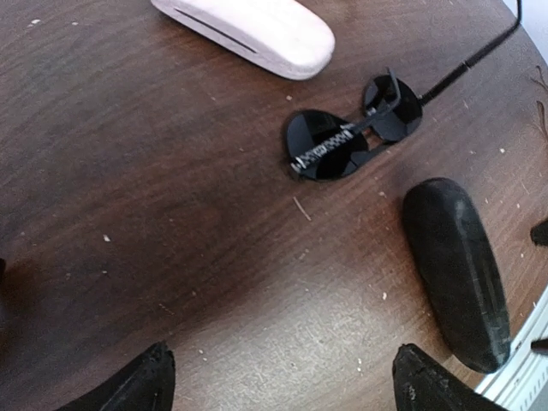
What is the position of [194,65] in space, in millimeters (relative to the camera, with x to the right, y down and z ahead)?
(-65, -112, 191)

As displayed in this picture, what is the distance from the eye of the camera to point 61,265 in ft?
0.497

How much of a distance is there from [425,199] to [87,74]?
26.6 cm

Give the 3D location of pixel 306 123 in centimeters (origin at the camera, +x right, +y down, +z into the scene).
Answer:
(1.7, -6.3, 19.5)

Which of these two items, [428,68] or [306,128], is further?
[428,68]

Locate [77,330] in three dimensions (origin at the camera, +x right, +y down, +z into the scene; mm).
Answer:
(-135, 77, 148)

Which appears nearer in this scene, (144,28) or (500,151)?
(144,28)

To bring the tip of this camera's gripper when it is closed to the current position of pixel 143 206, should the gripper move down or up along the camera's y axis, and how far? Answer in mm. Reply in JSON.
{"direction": "up", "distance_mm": 58}

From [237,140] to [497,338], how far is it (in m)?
0.231

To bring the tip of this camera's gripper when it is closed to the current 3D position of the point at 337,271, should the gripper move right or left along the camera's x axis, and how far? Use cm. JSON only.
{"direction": "right", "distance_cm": 3.7}

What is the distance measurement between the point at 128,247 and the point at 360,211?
160mm

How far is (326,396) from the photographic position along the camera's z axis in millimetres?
176

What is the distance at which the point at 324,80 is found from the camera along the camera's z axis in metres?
0.212

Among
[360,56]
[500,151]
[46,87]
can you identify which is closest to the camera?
[46,87]

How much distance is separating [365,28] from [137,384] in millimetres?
310

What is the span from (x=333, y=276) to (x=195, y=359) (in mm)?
106

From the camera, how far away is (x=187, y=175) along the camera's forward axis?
17.9 cm

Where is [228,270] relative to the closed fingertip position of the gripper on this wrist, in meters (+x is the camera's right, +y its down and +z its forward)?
(-0.034, -0.018, 0.083)

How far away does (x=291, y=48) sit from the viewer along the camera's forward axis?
0.569 ft

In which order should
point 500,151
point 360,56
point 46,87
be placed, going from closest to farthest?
point 46,87 < point 360,56 < point 500,151

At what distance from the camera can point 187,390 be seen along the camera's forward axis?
15.8 centimetres

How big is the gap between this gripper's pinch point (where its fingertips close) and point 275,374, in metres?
0.095

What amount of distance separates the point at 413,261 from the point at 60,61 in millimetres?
332

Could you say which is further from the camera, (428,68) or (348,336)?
(428,68)

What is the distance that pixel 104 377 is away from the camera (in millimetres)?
146

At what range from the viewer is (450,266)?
16.7 cm

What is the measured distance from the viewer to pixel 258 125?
19.4cm
